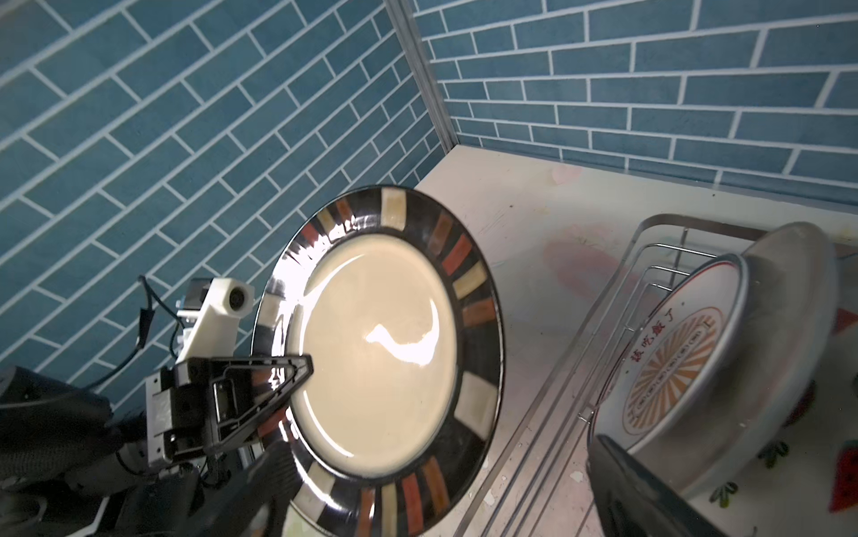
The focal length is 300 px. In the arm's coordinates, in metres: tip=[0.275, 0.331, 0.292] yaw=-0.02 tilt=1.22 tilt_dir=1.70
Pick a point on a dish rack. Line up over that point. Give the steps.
Dish rack: pixel (534, 496)
Where the gripper would land: (542, 528)
Offset right in the image ≈ -0.002 m
Offset up in the image ≈ 0.024 m
Image right, in the arm's axes = (cos(yaw), sin(yaw)) = (cos(-0.02), sin(-0.02)) = (1.000, -0.020)
Image up, in the arm's axes = (-sin(yaw), cos(yaw)) = (0.020, 1.000)
Move = offset right × image right + offset up × image up = -0.002 × (1.000, -0.020) + 0.024 × (0.020, 1.000) = (-0.002, 0.024) m
Goal = tip + move = (0.275, 0.331) + (-0.002, 0.024) = (0.273, 0.355) m
Length of the move = √((-0.002)² + 0.024²) = 0.024 m
Lined up before the move (within 0.02 m)? 0.024 ≥ 0.02, so no
